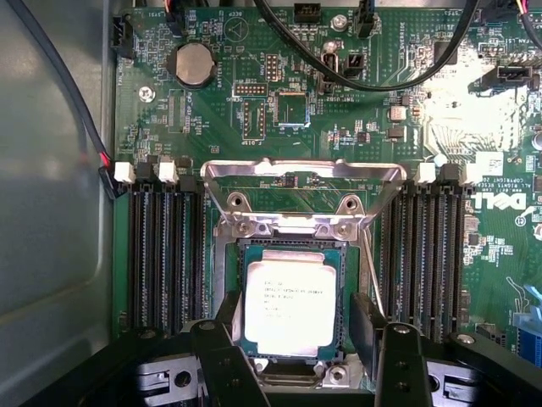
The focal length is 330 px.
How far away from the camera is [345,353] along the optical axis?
0.160m

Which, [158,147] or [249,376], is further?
[158,147]

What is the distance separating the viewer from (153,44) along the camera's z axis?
0.166 m

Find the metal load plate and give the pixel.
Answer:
(301, 170)

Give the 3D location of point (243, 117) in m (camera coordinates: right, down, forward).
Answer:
(-0.013, -0.044, 0.165)

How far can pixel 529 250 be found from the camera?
0.525 ft

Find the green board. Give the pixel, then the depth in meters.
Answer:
(289, 109), 0.164 meters

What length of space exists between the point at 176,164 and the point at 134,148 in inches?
0.92

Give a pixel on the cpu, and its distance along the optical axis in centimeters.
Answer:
[290, 308], 15.7 centimeters

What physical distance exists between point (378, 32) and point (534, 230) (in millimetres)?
123

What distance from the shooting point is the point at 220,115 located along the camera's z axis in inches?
6.51

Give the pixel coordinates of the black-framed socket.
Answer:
(292, 244)

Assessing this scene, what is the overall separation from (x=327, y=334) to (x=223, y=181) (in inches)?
3.50

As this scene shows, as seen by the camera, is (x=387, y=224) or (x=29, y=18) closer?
(x=29, y=18)

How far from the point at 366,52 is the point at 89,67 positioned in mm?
130

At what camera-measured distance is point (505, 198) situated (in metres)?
0.160

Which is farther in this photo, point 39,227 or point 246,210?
point 246,210

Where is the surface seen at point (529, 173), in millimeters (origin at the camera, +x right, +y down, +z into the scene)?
(125, -16, 159)

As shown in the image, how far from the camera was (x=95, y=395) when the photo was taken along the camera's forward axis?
0.073 meters

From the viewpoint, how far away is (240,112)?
0.541 feet

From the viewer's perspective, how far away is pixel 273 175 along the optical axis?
0.164 metres
